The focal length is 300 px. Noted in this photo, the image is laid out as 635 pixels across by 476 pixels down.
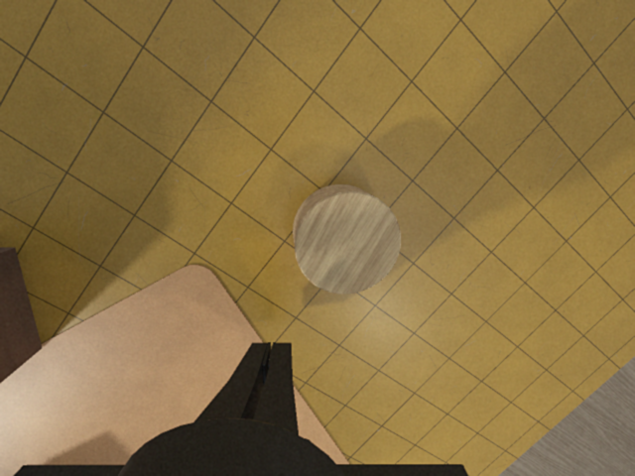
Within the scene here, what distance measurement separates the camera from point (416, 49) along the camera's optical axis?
4.82 inches

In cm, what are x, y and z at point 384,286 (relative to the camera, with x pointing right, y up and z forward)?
(3.4, -2.5, 15.3)

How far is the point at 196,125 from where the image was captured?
0.400ft

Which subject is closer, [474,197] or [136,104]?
[136,104]

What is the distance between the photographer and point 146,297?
14.0 centimetres

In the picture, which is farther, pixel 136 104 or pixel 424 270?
pixel 424 270

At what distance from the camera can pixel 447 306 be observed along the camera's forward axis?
0.161m

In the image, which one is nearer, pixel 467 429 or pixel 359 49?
pixel 359 49

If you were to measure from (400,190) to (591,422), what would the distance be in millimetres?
1552

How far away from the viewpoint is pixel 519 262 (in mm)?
158

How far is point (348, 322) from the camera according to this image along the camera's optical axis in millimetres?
157

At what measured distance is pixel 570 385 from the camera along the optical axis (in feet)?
0.619

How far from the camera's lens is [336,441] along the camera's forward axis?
0.595ft

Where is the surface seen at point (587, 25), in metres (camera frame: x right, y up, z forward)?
(0.115, 0.090, 0.127)

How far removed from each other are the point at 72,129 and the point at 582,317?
0.271 meters

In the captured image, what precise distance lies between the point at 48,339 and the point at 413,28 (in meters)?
0.214

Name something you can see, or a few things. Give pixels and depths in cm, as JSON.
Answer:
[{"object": "cylinder", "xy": [345, 239], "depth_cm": 11.9}]

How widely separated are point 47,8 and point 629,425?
1.831m
